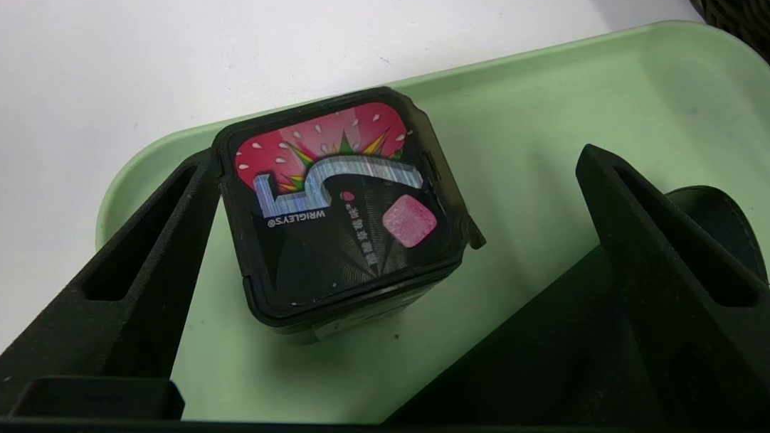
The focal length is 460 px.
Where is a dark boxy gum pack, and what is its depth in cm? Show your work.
Location: (354, 229)
Edges: (234, 243), (454, 182)
Size in the image = sqrt((454 - 234)**2 + (243 - 182)**2) = 228 px
Real size ~ 4.4 cm
Distance = focal length * real size / size in the image = 460 * 4.4 / 228 = 8.9 cm
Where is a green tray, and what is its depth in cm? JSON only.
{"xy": [660, 90], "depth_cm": 19.8}
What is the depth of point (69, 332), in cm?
6.7
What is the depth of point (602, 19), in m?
0.21
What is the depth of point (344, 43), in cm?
20.2
